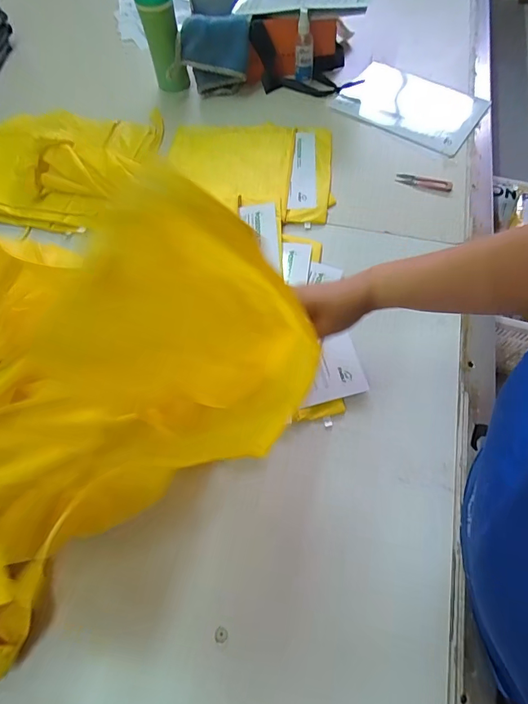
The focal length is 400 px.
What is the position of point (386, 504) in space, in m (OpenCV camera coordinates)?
(0.156, 0.189, 0.501)

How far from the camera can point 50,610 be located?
1.593ft

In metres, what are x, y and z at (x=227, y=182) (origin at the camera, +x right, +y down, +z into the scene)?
(-0.064, -0.312, 0.710)

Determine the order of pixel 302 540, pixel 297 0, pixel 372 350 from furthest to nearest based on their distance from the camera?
pixel 297 0 > pixel 372 350 > pixel 302 540

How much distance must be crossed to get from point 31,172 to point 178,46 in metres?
0.386

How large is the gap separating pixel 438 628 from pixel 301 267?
0.493m

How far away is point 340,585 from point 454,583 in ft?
0.425

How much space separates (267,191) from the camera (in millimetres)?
710

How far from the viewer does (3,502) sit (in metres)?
0.294

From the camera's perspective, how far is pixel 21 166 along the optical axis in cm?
70.3

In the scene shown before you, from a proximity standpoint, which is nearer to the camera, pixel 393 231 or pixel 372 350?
pixel 372 350

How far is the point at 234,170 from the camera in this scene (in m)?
0.719

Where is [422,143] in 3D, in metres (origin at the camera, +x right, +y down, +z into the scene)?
(0.328, -0.431, 0.774)

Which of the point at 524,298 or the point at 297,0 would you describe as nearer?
the point at 524,298

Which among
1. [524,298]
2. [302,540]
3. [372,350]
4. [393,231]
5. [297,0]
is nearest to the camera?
[524,298]

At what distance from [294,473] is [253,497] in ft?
0.199

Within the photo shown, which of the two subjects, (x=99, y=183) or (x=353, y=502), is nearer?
(x=353, y=502)

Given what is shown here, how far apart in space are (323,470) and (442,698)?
24.7 centimetres

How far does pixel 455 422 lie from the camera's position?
1.701ft

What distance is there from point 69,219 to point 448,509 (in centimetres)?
75.0

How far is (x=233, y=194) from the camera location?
0.704 meters

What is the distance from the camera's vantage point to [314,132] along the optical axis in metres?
0.777

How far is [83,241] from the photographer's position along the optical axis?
0.714 m
